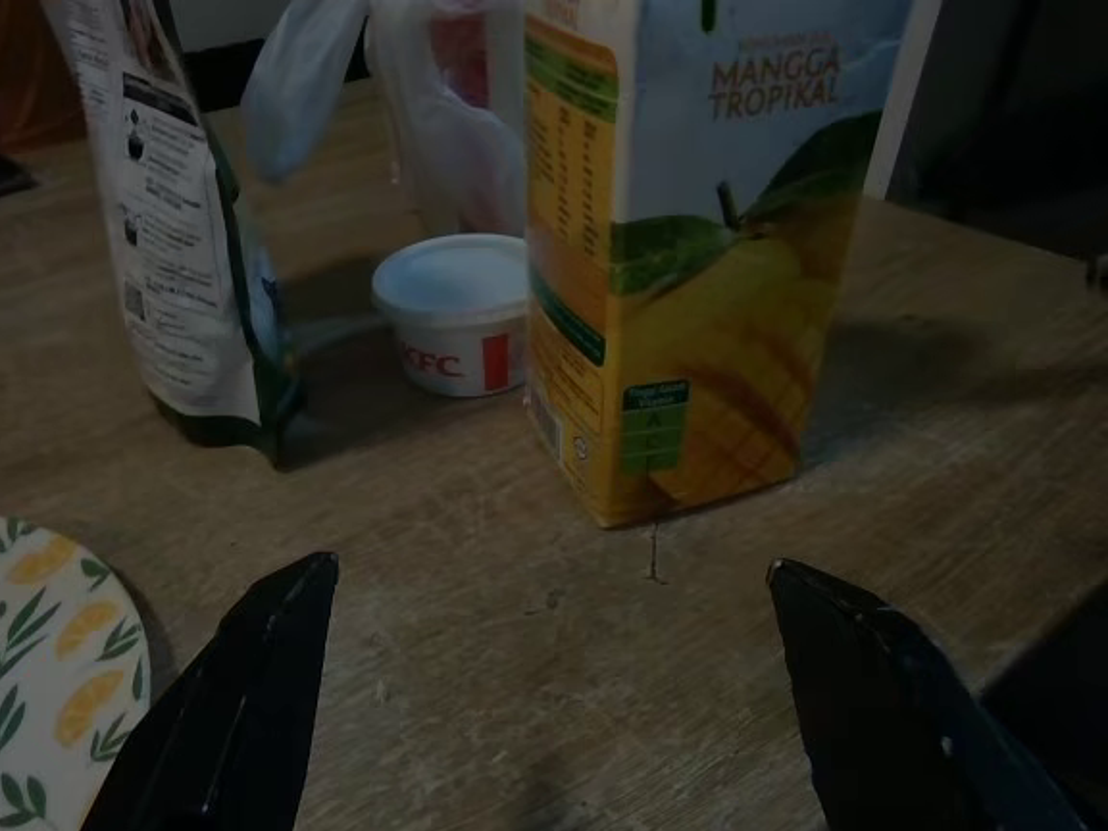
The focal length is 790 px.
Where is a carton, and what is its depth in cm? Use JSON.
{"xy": [705, 133], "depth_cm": 18.3}
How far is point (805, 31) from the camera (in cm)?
17.5
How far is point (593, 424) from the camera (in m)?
0.239
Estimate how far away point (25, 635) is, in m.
0.239
